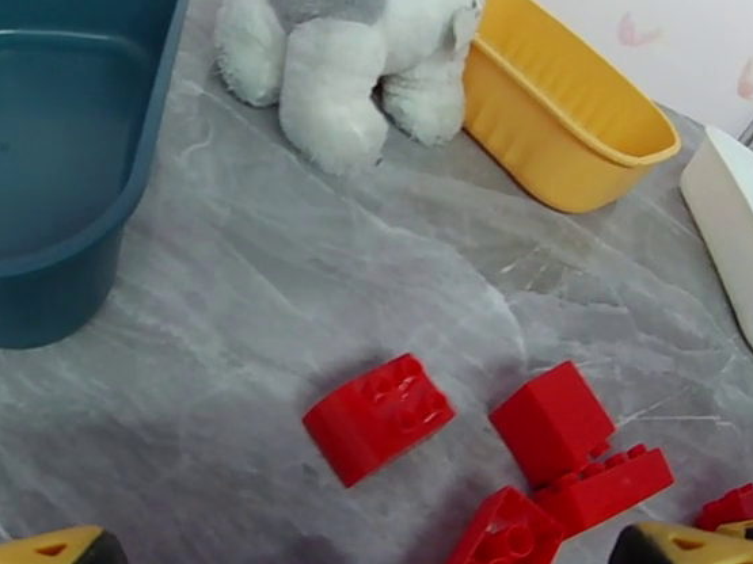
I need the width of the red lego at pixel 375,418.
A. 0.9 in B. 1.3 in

B

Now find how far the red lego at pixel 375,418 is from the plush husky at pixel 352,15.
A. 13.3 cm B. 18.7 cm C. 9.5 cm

B

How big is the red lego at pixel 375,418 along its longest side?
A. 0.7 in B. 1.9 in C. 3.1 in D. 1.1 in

B

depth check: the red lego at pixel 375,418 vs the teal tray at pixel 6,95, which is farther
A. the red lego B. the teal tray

B

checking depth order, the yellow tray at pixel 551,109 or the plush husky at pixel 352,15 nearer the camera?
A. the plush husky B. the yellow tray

A

